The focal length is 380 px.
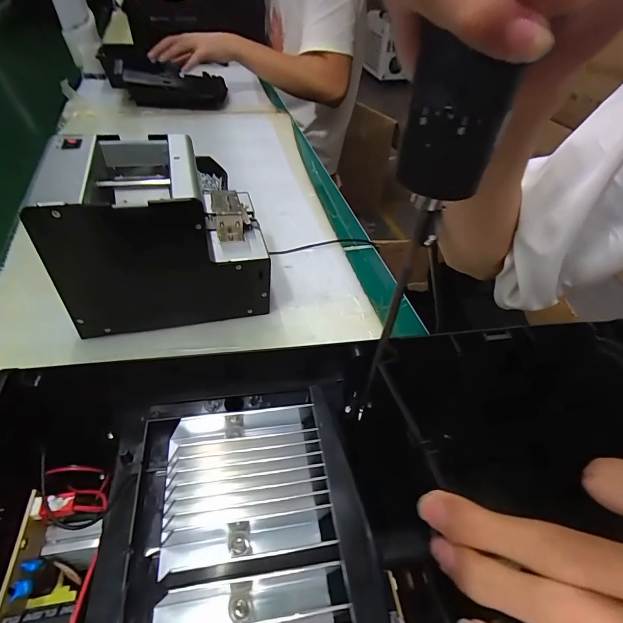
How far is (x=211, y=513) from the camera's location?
0.179m

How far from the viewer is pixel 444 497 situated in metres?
0.155

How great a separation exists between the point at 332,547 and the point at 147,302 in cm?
27.3

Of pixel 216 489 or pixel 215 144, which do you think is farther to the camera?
pixel 215 144

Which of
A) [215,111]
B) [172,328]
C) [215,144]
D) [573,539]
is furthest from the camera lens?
[215,111]

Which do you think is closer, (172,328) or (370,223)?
(172,328)

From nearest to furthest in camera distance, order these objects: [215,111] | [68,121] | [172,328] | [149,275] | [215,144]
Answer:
[149,275] < [172,328] < [215,144] < [68,121] < [215,111]

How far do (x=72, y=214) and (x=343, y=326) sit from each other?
0.257m

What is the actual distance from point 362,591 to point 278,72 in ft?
3.152

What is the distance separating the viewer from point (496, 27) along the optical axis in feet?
0.325

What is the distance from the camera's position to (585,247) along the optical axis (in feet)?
0.938

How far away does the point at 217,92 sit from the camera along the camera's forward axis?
0.816 metres

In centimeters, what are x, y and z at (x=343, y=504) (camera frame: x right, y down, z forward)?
(1.4, 8.3, 16.5)

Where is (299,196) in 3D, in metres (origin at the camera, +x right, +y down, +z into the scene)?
(-0.018, -0.170, 0.567)

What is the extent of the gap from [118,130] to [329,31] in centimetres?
53.8

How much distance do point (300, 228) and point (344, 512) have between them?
425 mm

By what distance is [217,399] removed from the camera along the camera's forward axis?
22.3 centimetres

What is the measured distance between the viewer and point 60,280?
12.21 inches

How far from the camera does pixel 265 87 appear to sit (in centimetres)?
88.3

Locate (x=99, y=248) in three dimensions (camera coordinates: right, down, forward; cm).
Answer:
(-16.8, -5.0, 30.3)

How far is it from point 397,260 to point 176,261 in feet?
3.060

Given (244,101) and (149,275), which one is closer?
(149,275)

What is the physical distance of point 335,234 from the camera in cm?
52.3
